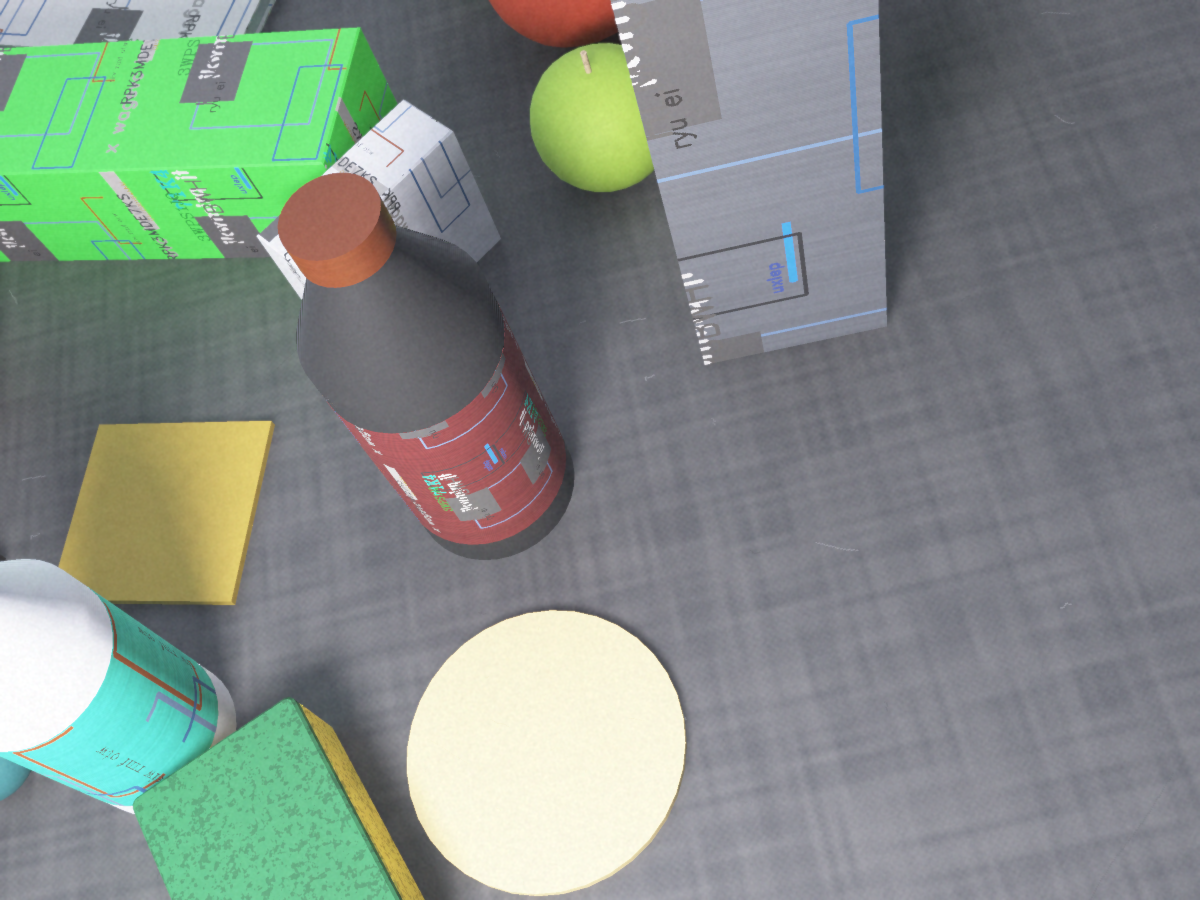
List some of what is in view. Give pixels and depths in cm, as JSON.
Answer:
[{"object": "tile", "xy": [168, 511], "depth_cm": 53.7}]

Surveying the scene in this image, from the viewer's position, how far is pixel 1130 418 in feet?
1.56

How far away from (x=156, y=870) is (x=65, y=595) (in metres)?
0.12

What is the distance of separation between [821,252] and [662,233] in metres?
0.10

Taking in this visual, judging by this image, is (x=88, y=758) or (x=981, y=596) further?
(x=981, y=596)

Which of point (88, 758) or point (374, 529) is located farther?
point (374, 529)

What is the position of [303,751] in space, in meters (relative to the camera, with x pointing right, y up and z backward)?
(-0.098, -0.099, -0.442)

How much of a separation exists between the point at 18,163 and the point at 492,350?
0.27 m

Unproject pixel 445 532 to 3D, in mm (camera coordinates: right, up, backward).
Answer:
(-56, -30, -485)

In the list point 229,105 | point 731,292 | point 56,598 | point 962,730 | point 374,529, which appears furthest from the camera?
point 229,105

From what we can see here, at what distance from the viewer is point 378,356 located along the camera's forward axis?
0.39 m

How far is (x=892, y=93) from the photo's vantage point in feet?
1.85

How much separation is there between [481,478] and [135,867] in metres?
0.19

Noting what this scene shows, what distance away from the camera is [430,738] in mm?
470

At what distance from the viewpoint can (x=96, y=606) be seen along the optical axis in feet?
1.36

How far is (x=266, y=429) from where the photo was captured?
1.792ft

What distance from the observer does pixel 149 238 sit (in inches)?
23.27

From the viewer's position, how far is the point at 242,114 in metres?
0.55
